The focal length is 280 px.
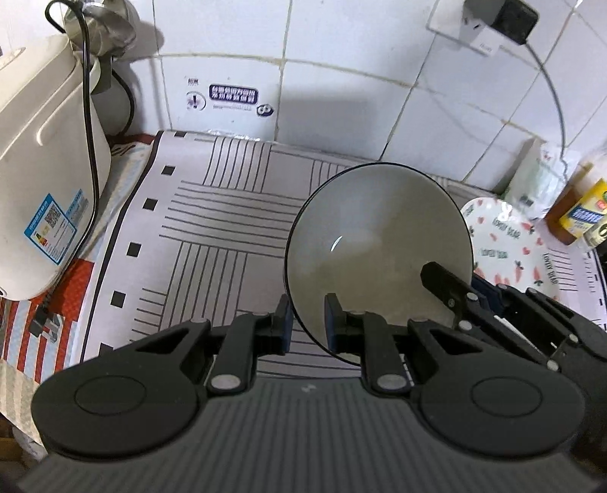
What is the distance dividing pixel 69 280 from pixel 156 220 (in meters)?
0.126

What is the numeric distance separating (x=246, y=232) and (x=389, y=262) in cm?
16.3

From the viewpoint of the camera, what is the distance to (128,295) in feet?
0.768

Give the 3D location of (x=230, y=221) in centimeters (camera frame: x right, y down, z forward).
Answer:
(-8.0, -1.7, 29.5)

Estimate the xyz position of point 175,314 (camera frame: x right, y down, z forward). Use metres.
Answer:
(-0.121, 0.072, 0.237)

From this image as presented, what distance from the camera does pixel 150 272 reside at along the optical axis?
0.251 m

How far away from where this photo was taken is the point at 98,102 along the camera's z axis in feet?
0.920

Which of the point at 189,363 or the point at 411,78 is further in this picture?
the point at 411,78

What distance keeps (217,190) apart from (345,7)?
0.806ft

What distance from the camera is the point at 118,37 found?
0.184m

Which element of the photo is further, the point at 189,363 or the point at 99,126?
the point at 99,126

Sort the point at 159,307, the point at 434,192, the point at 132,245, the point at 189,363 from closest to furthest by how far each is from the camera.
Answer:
the point at 189,363, the point at 434,192, the point at 159,307, the point at 132,245

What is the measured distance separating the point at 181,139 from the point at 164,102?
0.060 meters

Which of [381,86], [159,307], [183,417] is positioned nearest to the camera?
[183,417]

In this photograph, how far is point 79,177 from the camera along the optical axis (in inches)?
8.47

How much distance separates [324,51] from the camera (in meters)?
0.260

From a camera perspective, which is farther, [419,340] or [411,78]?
[411,78]

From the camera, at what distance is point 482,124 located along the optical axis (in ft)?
1.011

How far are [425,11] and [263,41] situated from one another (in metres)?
0.175

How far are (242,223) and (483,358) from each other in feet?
0.871

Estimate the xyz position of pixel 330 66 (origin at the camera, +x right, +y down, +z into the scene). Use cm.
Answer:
(2.7, -18.9, 27.5)

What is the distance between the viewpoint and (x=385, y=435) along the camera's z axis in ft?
0.145

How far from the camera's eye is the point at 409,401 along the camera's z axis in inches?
2.13
